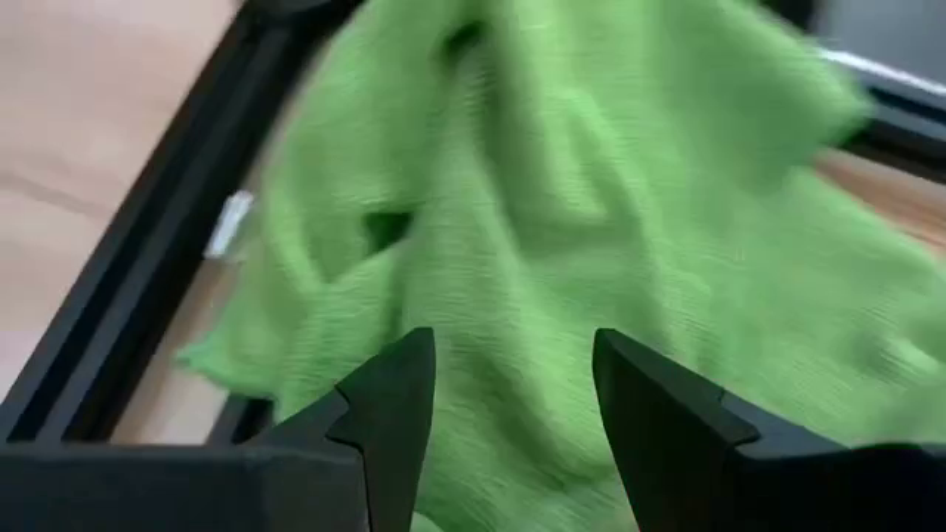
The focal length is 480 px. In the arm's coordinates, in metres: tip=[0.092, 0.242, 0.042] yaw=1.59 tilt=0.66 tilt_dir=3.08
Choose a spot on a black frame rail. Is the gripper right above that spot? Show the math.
Black frame rail: pixel (133, 296)
Where the gripper would land: (496, 376)
Gap right in the image ≈ -0.121 m
Gap up in the image ≈ 0.024 m
Image right, in the arm's axes = (cos(yaw), sin(yaw)) = (cos(1.59), sin(1.59)) = (-0.019, 1.000)
Image up, in the arm's axes = (-sin(yaw), cos(yaw)) = (-1.000, -0.019)
Move = gap right × image right + gap up × image up = -0.121 × (-0.019, 1.000) + 0.024 × (-1.000, -0.019) = (-0.022, -0.121) m
New position = tip + move = (0.092, 0.242) + (-0.022, -0.121) = (0.070, 0.121) m
Length of the move = √((-0.022)² + (-0.121)²) = 0.123 m
Lined up (within 0.02 m)? 0.123 ≥ 0.02, so no
